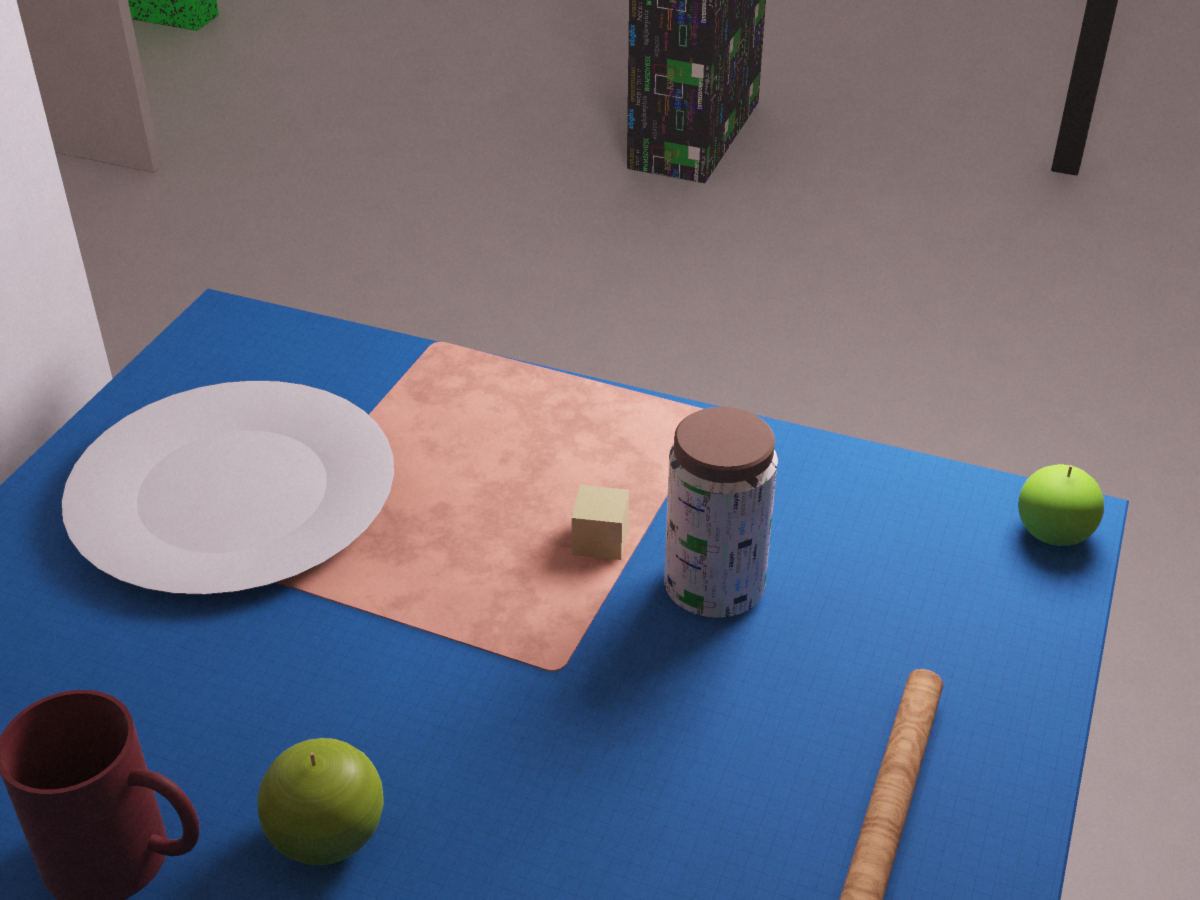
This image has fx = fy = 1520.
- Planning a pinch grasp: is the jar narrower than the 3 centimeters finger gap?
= No.
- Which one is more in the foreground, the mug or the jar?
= mug
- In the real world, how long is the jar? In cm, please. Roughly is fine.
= 16
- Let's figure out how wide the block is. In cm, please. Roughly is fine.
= 4
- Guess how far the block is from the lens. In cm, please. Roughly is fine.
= 115
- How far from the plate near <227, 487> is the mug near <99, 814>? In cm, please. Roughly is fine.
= 39
